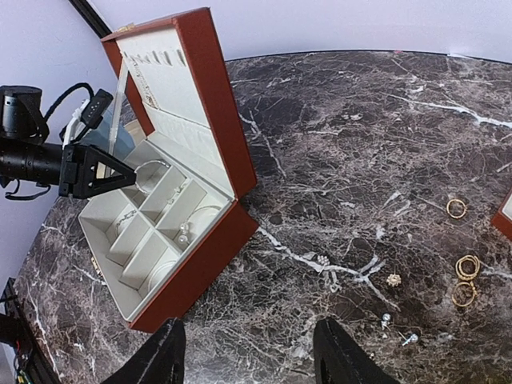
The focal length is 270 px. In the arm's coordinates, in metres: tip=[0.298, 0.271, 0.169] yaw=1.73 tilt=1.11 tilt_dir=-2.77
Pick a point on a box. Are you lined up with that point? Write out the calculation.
Box: pixel (178, 92)
Where the gripper would land if it went straight down: (318, 346)
Gap right in the image ~ -0.083 m
Gap up in the image ~ 0.221 m
Image right, in the arm's axes = (cos(yaw), sin(yaw)) = (cos(1.73), sin(1.73)) = (-0.159, 0.987)
Image up, in the arm's axes = (-sin(yaw), cos(yaw)) = (-0.987, -0.159)
Move = gap right * image right + gap up * image up = -0.083 * (-0.159, 0.987) + 0.221 * (-0.987, -0.159) = (-0.205, -0.117) m
Target = tip + move = (0.298, 0.271) + (-0.205, -0.117) = (0.093, 0.154) m
Length of the move = sqrt((-0.205)**2 + (-0.117)**2) = 0.236 m
Lined up (within 0.02 m)? 0.236 >= 0.02, so no
